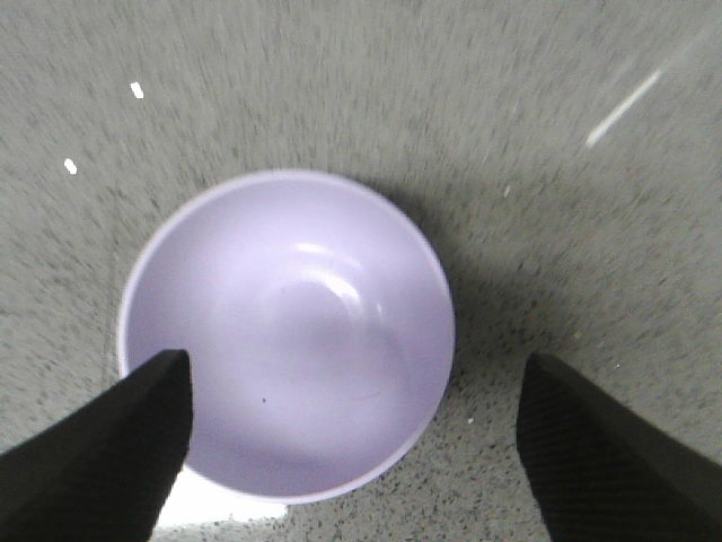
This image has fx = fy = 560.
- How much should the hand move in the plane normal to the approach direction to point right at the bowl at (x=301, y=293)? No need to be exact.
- Left by 3 centimeters / down by 4 centimeters.
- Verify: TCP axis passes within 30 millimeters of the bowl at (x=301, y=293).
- nope
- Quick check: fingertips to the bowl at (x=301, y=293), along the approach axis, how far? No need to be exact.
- 14 centimeters.
